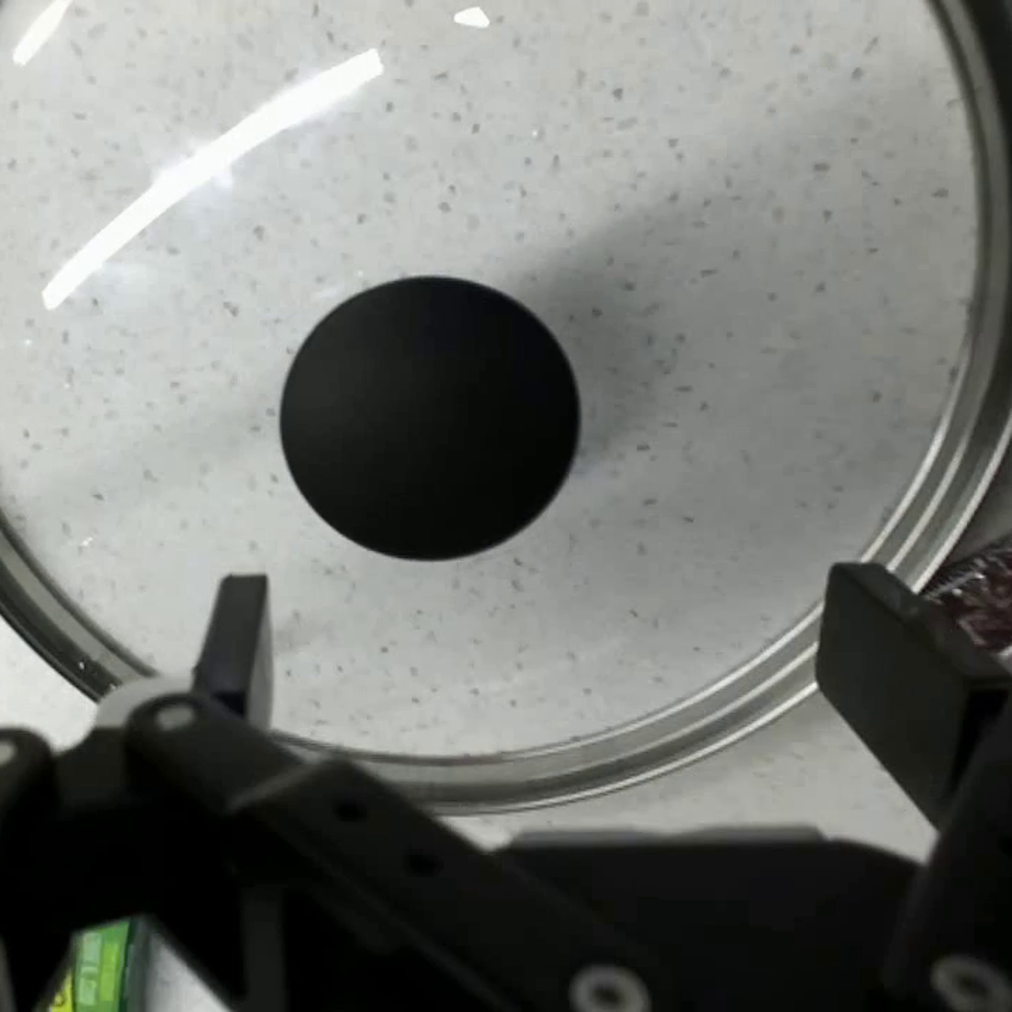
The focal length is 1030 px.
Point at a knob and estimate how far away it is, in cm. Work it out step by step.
Pixel: (429, 416)
Endpoints: (280, 419), (579, 419)
Span in pixels = 579 − 280 = 299 px
Actual span ≈ 5.7 cm
Depth = focal length × actual span ÷ span in pixels = 1030 × 5.7 ÷ 299 = 19.6 cm
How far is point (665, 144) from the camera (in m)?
0.24
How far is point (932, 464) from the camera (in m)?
0.26
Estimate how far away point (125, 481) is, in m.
0.28
